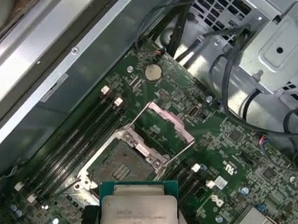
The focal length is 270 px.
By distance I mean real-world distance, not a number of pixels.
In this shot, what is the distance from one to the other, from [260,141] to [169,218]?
8.53 inches

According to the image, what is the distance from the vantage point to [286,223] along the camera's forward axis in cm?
33.0

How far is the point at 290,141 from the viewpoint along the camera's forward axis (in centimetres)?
34.9

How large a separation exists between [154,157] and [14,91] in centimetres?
18.6

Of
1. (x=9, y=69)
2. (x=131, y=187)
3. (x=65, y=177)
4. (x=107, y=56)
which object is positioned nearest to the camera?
(x=131, y=187)

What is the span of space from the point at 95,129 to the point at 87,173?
2.06 inches

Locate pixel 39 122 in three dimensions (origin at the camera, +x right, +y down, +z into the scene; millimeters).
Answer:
(-103, 9, 245)

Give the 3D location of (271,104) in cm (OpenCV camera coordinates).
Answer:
(15.2, -0.9, 35.3)

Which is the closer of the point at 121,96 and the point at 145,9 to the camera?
the point at 145,9

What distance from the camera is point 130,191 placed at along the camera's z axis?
158mm

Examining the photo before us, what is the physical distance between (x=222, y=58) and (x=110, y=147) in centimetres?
17.8

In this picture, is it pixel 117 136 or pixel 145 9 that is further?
pixel 117 136

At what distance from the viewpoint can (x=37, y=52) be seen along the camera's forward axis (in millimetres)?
347

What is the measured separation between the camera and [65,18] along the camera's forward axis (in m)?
0.35

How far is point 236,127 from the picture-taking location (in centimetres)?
33.4

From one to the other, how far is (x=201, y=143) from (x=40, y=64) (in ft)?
0.70

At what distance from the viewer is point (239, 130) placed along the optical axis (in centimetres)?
33.4

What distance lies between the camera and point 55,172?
310mm

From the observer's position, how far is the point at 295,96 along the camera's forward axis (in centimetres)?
34.1

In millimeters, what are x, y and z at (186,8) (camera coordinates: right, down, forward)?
(45, -127, 340)

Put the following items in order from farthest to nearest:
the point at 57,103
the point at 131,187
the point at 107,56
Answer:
the point at 107,56 → the point at 57,103 → the point at 131,187

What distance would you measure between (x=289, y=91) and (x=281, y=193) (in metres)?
0.12

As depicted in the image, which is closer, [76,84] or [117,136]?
[76,84]
